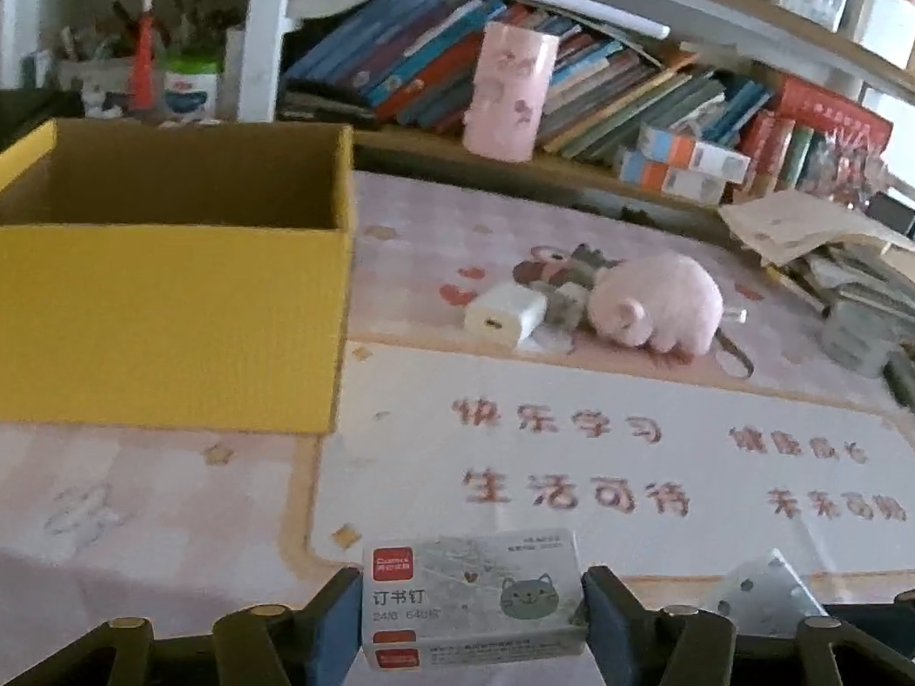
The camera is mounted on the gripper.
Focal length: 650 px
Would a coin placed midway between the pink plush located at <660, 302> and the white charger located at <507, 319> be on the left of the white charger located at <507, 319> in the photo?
no

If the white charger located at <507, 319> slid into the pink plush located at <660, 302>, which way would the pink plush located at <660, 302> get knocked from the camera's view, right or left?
right

